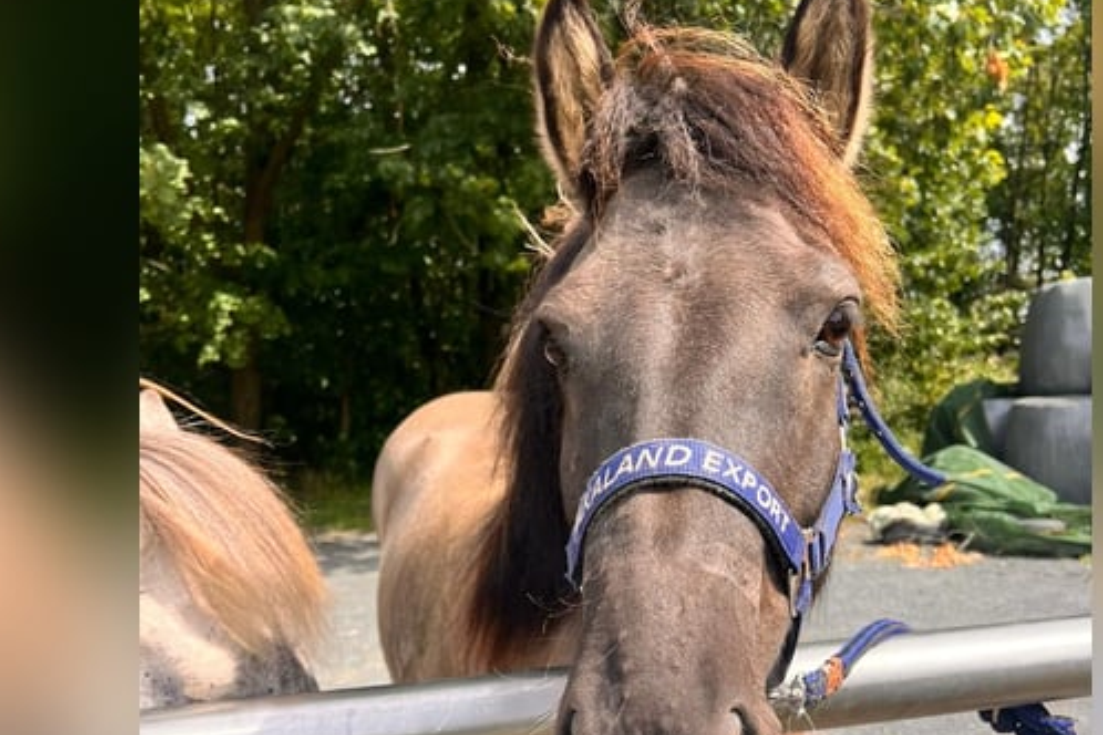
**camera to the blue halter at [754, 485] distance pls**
approx. 78.7 centimetres

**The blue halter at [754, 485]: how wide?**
approx. 18.7 centimetres

